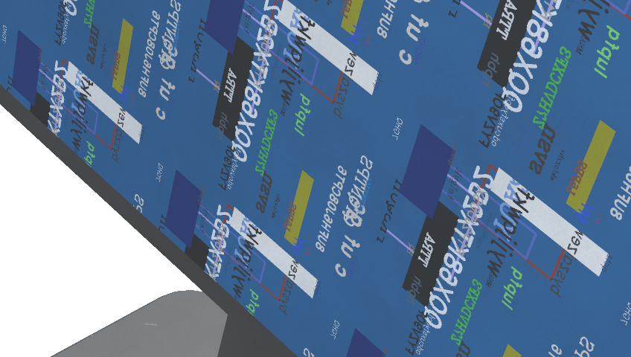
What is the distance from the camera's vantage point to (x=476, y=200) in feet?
1.831

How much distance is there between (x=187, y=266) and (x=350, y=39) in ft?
0.512

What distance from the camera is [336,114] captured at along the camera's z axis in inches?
23.27

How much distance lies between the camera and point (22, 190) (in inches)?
34.55

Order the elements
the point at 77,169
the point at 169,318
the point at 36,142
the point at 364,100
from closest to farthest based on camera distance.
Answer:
1. the point at 364,100
2. the point at 77,169
3. the point at 169,318
4. the point at 36,142

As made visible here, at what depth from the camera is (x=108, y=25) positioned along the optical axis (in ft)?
2.186

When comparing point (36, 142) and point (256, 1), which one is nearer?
point (256, 1)

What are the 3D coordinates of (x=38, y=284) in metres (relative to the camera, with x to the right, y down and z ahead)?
(-0.132, 0.050, 0.833)

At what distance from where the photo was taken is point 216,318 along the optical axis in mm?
826

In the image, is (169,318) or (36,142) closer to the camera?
(169,318)

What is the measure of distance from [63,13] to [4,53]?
0.054 m

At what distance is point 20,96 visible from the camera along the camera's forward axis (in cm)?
73.1

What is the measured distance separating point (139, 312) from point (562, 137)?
345mm

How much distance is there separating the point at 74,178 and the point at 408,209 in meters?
0.344

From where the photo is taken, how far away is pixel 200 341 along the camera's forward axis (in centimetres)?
81.4

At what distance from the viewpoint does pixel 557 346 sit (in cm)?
55.7

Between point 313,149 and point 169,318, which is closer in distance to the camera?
point 313,149

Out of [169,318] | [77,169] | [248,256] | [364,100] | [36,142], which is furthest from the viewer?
[36,142]

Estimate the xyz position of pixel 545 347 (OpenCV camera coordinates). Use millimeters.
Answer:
(74, 54, 561)

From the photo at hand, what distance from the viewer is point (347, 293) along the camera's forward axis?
624 mm

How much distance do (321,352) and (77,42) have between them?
0.156 metres

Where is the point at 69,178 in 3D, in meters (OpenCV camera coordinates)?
(-0.125, 0.000, 0.891)

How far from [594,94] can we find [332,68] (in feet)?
0.356
